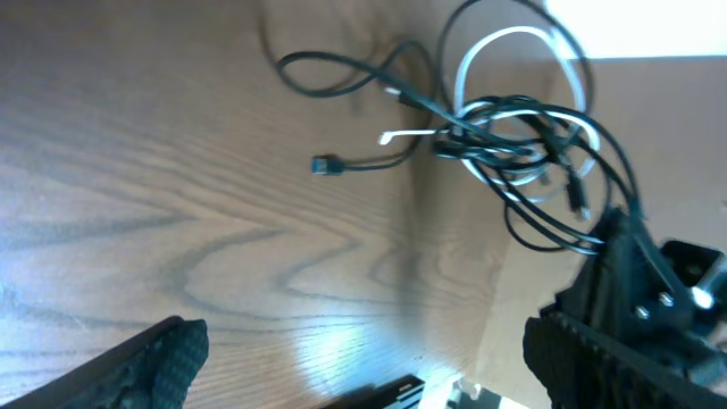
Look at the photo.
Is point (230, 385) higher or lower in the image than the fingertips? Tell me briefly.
Point (230, 385) is lower in the image.
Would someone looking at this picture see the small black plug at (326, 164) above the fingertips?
Yes.
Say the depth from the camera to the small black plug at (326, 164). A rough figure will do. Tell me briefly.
Somewhere near 13 in.
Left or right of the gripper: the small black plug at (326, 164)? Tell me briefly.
Left, that's it.
